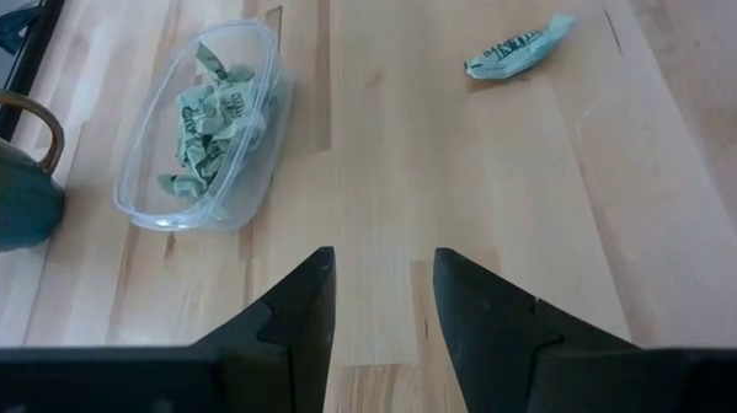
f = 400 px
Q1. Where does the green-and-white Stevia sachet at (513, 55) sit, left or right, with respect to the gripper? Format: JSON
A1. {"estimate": "right"}

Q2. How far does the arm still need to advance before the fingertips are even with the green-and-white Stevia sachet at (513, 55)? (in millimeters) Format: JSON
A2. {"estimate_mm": 136}

